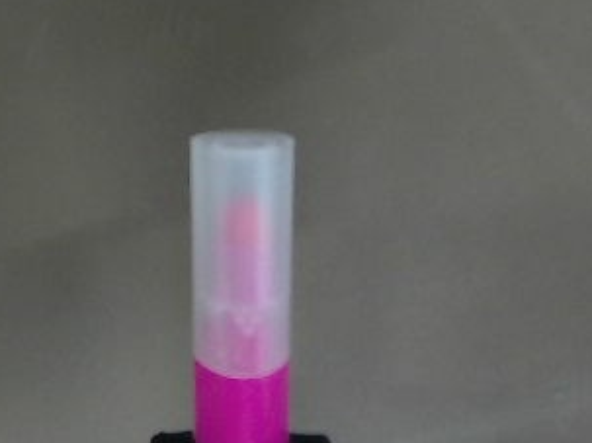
(1) From where this photo was taken, how far away is the spot at [288, 442]? (Unit: cm) Tell me briefly.
Solution: 15.4 centimetres from the camera.
(2) Next, the distance between the spot at [514, 379] and the spot at [288, 442]. (Unit: cm) Tell me briefly.
Solution: Around 6.4 centimetres, point to point.
(3) What's the depth of the spot at [378, 420] in this frame? (Unit: cm) Tell me briefly.
Solution: 19.8 centimetres, roughly.
(4) How far is it from the spot at [378, 420] over to the spot at [497, 55]? (Unit: cm) Tell me briefly.
Solution: ~7.9 centimetres
(5) Distance from the spot at [526, 145] to the spot at [317, 47]? (Unit: cm) Tell me briefly.
Solution: About 4.6 centimetres.
(6) From this vantage point, how far off is the spot at [497, 55]? (Unit: cm) Tell me briefly.
Solution: 18.0 centimetres.
(7) What's the camera depth reading for the spot at [317, 47]? (Unit: cm) Answer in a sentence.
Solution: I'd estimate 17.7 centimetres.
